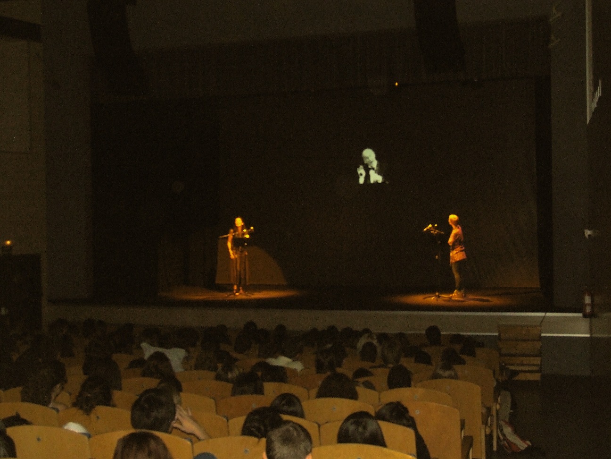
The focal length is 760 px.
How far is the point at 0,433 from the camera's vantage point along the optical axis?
287 centimetres

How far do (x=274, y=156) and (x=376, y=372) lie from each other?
9795mm

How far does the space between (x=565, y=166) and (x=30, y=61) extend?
830cm

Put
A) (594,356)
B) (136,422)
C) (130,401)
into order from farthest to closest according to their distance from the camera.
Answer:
(594,356) > (130,401) > (136,422)

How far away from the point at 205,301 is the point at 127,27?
436 cm

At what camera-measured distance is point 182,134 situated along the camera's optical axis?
14188 millimetres

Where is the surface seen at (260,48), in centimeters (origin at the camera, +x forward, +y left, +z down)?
(1148, 68, -275)

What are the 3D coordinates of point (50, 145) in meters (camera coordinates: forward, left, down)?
(12.27, 4.15, -1.36)

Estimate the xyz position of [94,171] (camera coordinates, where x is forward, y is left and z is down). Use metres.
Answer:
(12.85, 3.60, -0.99)

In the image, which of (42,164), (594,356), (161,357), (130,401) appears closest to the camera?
(130,401)

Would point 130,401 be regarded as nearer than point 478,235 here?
Yes

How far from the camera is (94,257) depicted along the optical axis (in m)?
12.9

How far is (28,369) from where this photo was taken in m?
5.08

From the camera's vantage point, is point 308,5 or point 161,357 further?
point 308,5

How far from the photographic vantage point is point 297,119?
14.6 metres

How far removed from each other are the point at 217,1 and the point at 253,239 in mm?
5102

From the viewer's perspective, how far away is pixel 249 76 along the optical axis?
11594mm

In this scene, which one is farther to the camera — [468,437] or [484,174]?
[484,174]

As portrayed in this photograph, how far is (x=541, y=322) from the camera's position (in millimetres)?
9641

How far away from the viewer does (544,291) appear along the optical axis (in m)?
12.4

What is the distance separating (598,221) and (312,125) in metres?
7.14

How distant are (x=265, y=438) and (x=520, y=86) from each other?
11.5 meters

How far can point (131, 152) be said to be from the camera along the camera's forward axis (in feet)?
43.5
